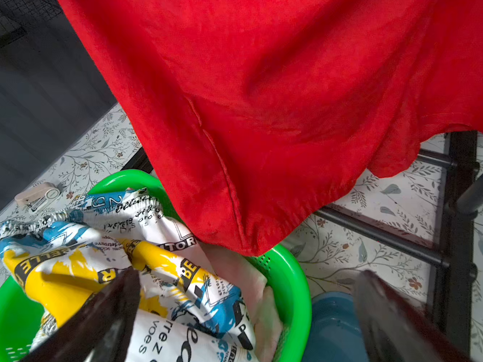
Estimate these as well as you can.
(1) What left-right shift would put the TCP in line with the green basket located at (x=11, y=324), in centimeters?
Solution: 31.0 centimeters to the left to line up with the green basket located at (x=11, y=324).
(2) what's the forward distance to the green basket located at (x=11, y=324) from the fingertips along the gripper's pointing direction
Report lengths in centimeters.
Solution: 11.9 centimeters along the approach axis.
